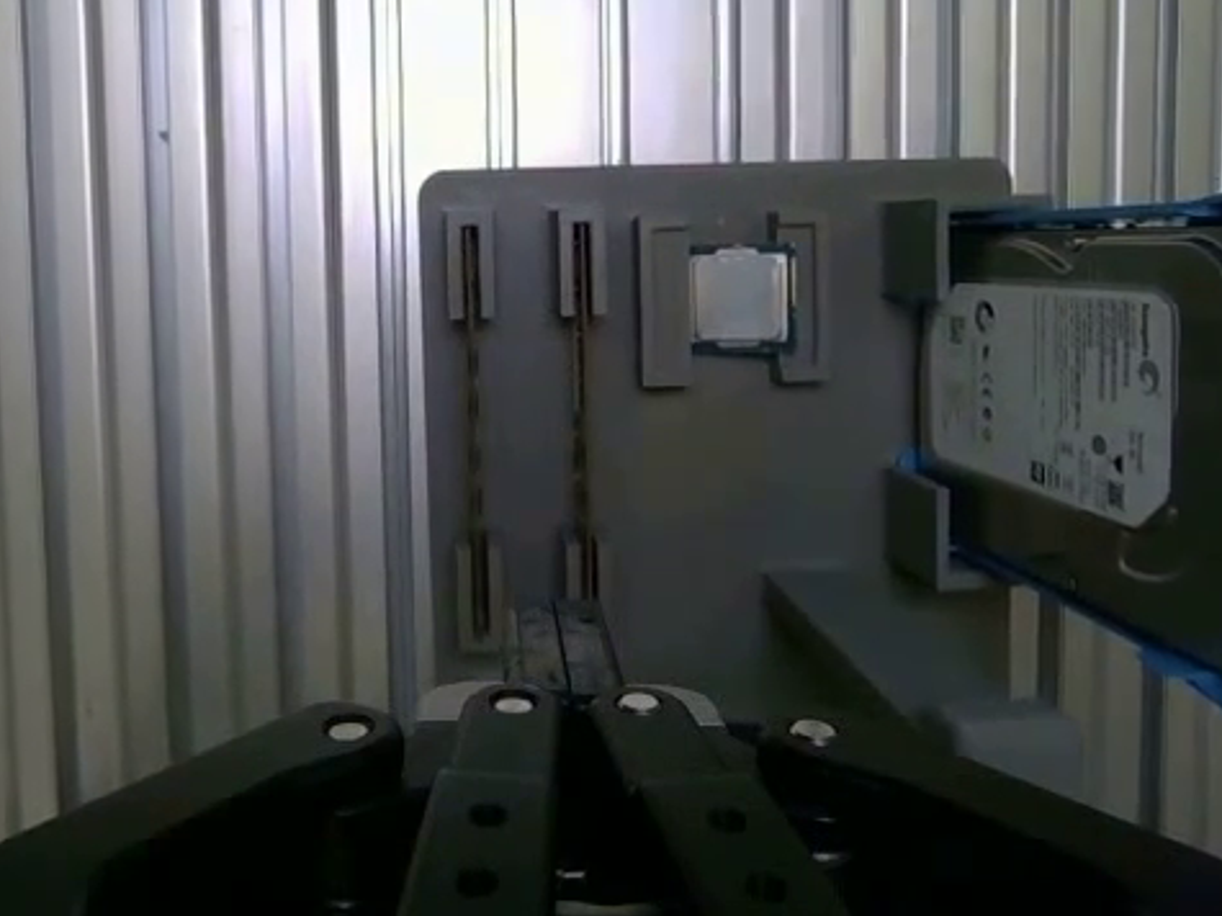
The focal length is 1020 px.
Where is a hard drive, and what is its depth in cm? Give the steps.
Pixel: (1110, 366)
Edges: (1111, 212), (1111, 621)
Apparent size = 621 − 212 = 409 px
Physical size ≈ 10.4 cm
Distance = focal length × physical size ÷ apparent size = 1020 × 10.4 ÷ 409 = 25.9 cm
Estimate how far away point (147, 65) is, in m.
0.343
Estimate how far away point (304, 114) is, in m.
0.345
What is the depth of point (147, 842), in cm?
8.7
